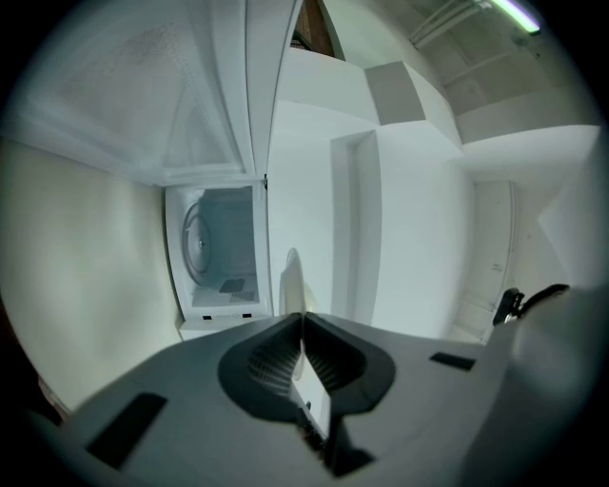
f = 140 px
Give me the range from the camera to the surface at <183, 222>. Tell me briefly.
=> 11 inches or so.
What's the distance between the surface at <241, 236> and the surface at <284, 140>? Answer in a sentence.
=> They're about 18 inches apart.
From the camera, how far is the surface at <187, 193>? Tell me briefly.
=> Estimated at 11 inches.
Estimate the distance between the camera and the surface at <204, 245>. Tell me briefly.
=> 15 inches.
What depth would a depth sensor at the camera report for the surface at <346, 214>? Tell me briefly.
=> About 26 inches from the camera.
